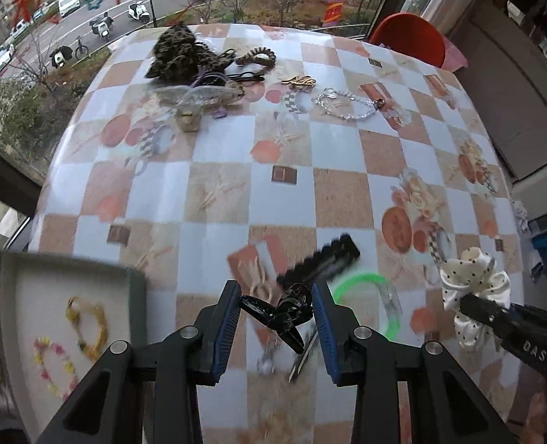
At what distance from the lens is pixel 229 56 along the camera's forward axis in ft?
0.950

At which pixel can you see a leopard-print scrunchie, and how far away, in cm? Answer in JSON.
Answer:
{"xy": [178, 52], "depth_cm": 23.9}

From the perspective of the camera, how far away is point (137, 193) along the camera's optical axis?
0.712ft

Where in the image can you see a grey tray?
[16,270]

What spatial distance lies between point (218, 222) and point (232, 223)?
0.043ft

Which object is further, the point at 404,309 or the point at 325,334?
the point at 404,309

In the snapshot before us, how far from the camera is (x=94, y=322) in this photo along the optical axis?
6.63 inches

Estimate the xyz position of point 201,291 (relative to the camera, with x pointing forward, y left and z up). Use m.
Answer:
(0.199, 0.063, -0.061)

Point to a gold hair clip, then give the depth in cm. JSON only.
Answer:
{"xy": [300, 81], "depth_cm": 28.6}

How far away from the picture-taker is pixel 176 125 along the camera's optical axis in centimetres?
24.7

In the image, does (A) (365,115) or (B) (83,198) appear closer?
(B) (83,198)

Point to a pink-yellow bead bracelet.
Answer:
(53, 364)

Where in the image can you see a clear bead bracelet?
[346, 105]

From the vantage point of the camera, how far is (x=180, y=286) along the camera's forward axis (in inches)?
7.77

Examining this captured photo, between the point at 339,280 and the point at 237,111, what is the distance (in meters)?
0.218

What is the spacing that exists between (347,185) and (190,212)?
0.164 m

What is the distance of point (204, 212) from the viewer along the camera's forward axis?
0.221 meters

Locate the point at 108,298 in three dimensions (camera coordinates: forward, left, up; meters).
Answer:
(0.179, 0.154, -0.071)

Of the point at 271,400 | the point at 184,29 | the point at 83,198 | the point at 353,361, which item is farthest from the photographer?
the point at 184,29

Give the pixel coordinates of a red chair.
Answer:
(410, 37)

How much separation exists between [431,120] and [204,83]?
35.0 cm

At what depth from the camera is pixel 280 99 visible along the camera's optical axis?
275 millimetres

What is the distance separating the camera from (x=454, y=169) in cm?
28.1
